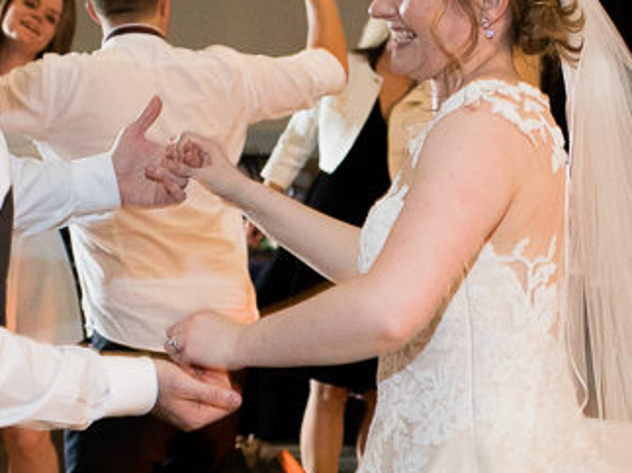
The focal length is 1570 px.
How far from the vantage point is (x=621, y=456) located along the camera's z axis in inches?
83.1

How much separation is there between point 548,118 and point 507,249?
189 millimetres

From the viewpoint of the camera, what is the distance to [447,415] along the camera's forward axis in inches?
82.7

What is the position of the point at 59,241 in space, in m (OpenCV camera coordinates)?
(-0.65, 0.01, 4.07)

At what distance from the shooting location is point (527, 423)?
208 centimetres

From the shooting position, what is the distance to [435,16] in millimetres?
2172

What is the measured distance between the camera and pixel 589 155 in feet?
7.52

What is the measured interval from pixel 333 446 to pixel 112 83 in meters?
1.84

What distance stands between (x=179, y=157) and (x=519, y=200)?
51 centimetres

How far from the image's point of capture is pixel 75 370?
5.80 ft

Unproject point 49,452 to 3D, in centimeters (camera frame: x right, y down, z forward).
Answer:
(-71, 58, 426)

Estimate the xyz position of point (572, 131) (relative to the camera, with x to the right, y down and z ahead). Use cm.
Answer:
(38, -16, 233)

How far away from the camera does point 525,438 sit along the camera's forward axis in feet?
6.79

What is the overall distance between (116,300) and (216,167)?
1106 mm

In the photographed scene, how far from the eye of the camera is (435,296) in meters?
1.91

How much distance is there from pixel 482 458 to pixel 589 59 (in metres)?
0.64

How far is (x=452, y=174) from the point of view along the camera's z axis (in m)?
1.99
